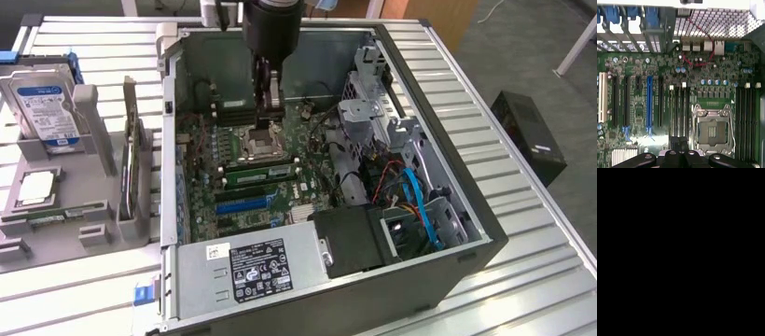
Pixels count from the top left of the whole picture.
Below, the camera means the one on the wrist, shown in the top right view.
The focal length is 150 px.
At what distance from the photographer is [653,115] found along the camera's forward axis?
26.4cm

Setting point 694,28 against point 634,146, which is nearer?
point 694,28

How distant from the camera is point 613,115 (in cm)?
25.3

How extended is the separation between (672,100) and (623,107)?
0.298 feet

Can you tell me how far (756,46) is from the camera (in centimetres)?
28.9

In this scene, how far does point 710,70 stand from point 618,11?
0.602 feet

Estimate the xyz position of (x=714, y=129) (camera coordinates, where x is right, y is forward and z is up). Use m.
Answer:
(0.061, 0.273, -0.085)

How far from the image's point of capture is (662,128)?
265 millimetres

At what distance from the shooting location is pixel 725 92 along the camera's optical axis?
0.278m

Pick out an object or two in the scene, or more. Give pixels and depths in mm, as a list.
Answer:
- CPU socket [712,129]: 273 mm

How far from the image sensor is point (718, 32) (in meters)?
0.223

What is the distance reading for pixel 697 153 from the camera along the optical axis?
0.101 metres

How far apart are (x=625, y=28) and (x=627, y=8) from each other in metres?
0.020

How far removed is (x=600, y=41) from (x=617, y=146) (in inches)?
7.20

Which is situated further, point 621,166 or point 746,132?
point 746,132

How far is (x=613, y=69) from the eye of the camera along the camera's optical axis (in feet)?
0.851

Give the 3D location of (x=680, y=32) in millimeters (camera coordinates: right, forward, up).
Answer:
(-1, 223, 77)
